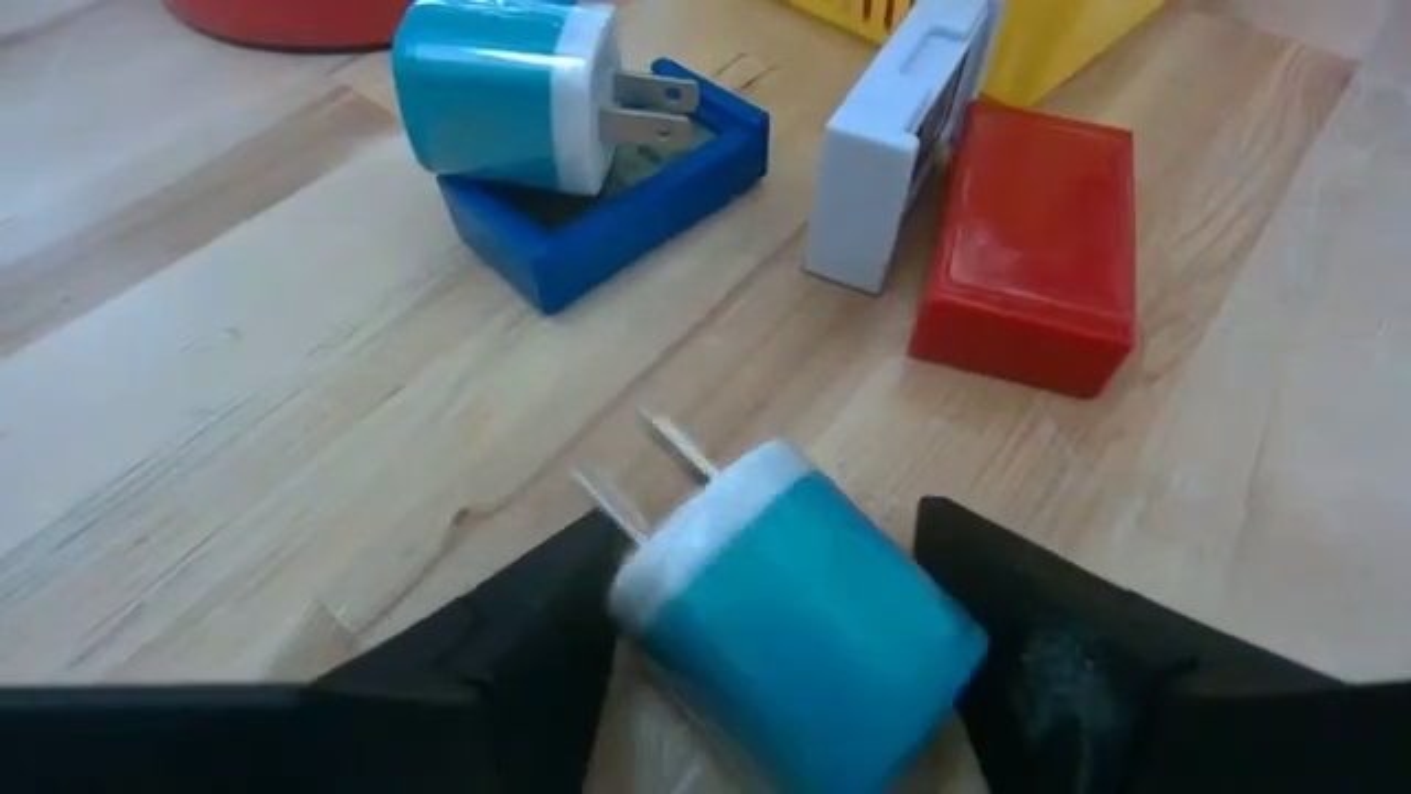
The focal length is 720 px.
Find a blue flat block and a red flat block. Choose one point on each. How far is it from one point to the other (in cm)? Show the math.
Blue flat block: pixel (640, 197), depth: about 14.0 cm
Red flat block: pixel (1030, 234), depth: about 12.9 cm
Gap across the image: about 7.3 cm
Depth gap = 14.0 - 12.9 = 1.1 cm
Total distance = sqrt(gap across the image^2 + depth gap^2) = sqrt(7.3^2 + 1.1^2) = 7.4 cm
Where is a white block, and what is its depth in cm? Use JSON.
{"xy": [896, 135], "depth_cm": 11.7}
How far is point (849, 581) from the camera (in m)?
0.076
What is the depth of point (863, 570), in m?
0.078
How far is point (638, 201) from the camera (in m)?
0.139
